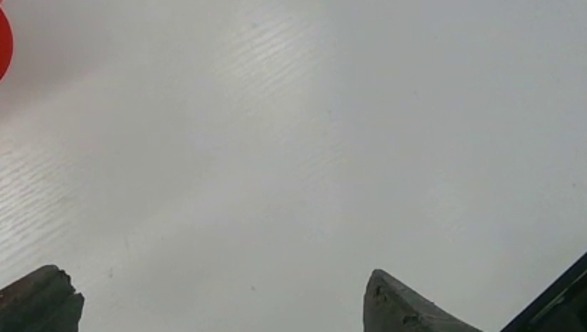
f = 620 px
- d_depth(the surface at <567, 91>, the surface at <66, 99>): 6.8 in
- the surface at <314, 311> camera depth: 16.0 in
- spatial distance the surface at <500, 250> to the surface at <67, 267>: 12.5 in
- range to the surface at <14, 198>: 13.4 in
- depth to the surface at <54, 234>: 13.6 in
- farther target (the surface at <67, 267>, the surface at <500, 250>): the surface at <500, 250>
